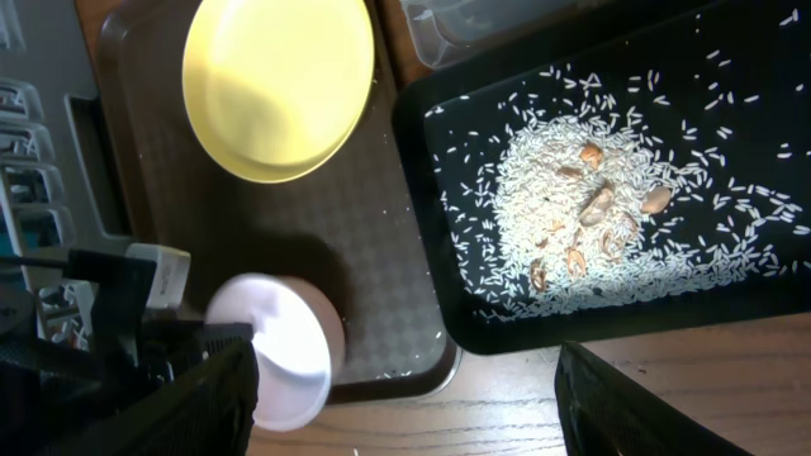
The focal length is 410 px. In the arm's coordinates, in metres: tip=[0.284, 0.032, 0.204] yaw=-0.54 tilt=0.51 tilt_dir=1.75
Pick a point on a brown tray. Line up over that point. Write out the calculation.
Brown tray: pixel (322, 228)
Where the gripper would land: (507, 261)
Gap right in the image ≈ -0.150 m
Gap up in the image ≈ 0.019 m
Image right, in the arm's axes = (cos(yaw), sin(yaw)) = (cos(-0.54), sin(-0.54)) = (0.858, -0.514)
Image up, in the arm's axes = (-sin(yaw), cos(yaw)) = (0.514, 0.858)
Move = gap right × image right + gap up × image up = -0.150 × (0.858, -0.514) + 0.019 × (0.514, 0.858) = (-0.119, 0.093) m
New position = tip + move = (0.284, 0.032) + (-0.119, 0.093) = (0.165, 0.125) m
Distance to move = √((-0.119)² + 0.093²) = 0.151 m
Lined up before moving (within 0.02 m)? 0.151 ≥ 0.02, so no
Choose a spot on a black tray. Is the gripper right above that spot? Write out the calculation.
Black tray: pixel (587, 39)
Where the gripper would land: (507, 261)
Gap right in the image ≈ 0.049 m
Gap up in the image ≈ 0.146 m
Image right, in the arm's axes = (cos(yaw), sin(yaw)) = (cos(-0.54), sin(-0.54)) = (0.858, -0.514)
Image up, in the arm's axes = (-sin(yaw), cos(yaw)) = (0.514, 0.858)
Move = gap right × image right + gap up × image up = 0.049 × (0.858, -0.514) + 0.146 × (0.514, 0.858) = (0.117, 0.100) m
New position = tip + move = (0.284, 0.032) + (0.117, 0.100) = (0.401, 0.132) m
Distance to move = √(0.117² + 0.100²) = 0.154 m
Lined up (within 0.02 m)? 0.154 ≥ 0.02, so no
